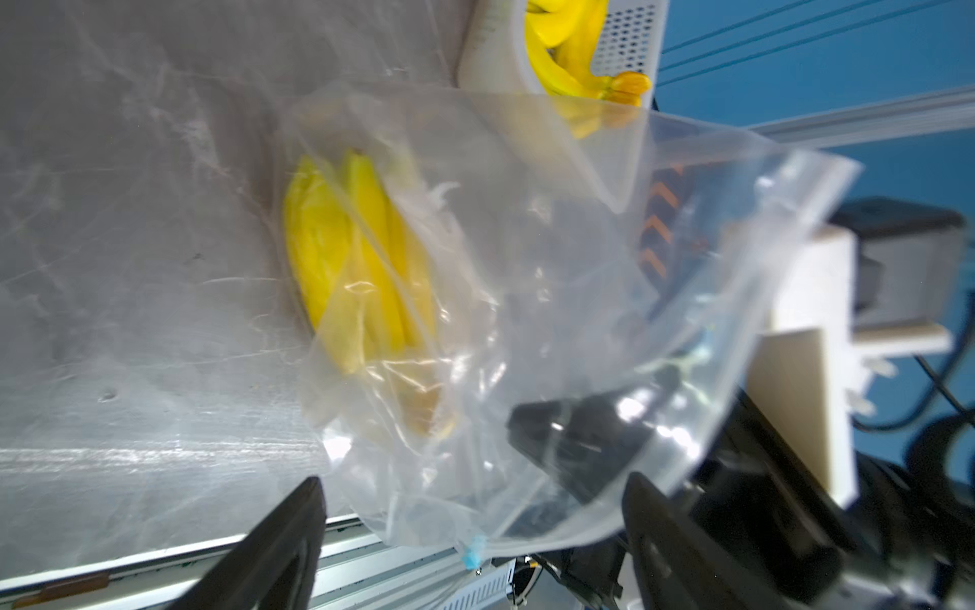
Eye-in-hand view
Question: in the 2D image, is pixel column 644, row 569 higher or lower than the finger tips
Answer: Lower.

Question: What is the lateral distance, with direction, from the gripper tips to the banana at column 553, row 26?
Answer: Right: 8.4 centimeters.

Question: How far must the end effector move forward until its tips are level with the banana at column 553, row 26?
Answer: Roughly 39.5 centimeters.

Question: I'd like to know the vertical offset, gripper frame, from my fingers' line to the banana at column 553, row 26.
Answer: Up: 16.8 centimeters.

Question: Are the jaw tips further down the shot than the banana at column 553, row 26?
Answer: Yes.

